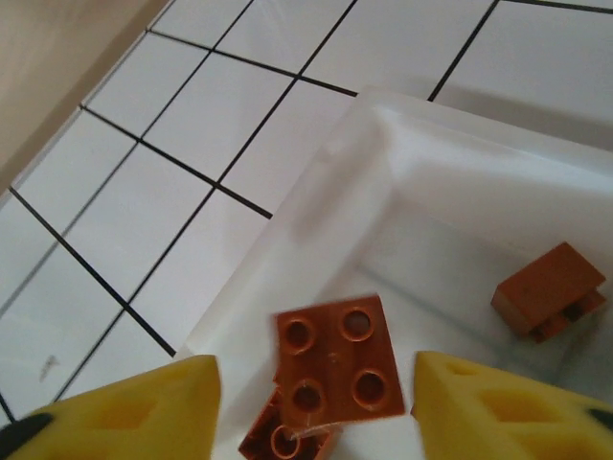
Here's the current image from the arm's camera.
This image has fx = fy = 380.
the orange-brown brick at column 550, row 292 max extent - 3.8 centimeters.
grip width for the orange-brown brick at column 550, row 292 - 2.6 centimeters.
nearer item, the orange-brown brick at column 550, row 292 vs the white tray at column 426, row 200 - The orange-brown brick.
